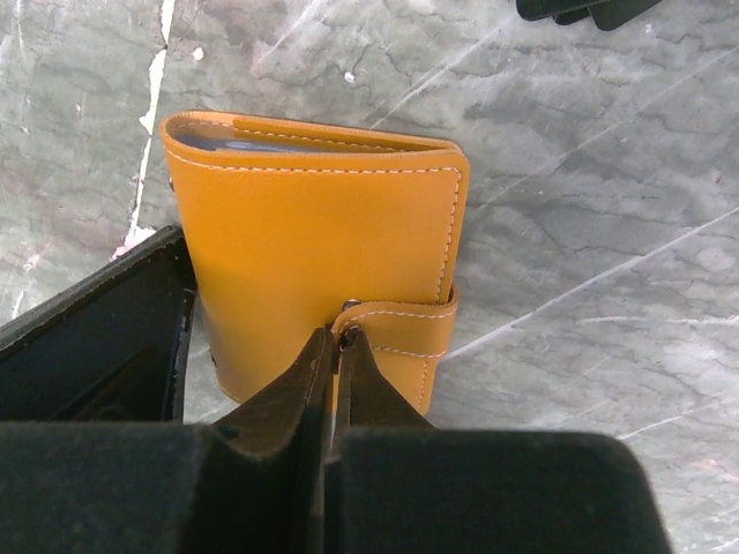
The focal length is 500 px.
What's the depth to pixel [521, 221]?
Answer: Estimated at 0.14 m.
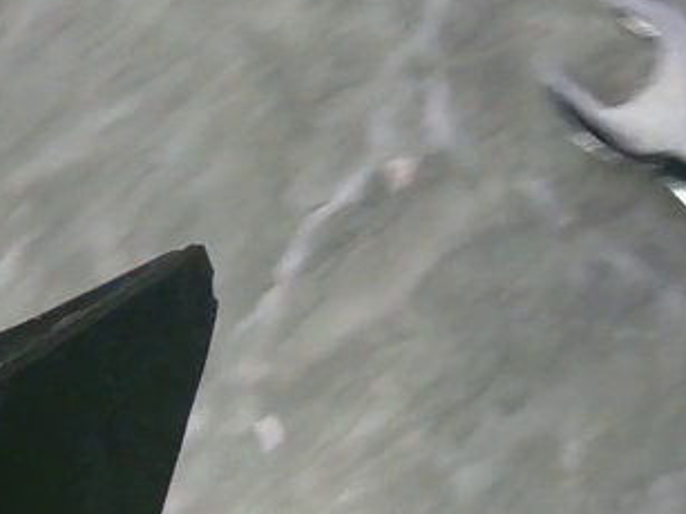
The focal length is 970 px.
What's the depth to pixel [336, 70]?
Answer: Estimated at 0.26 m.
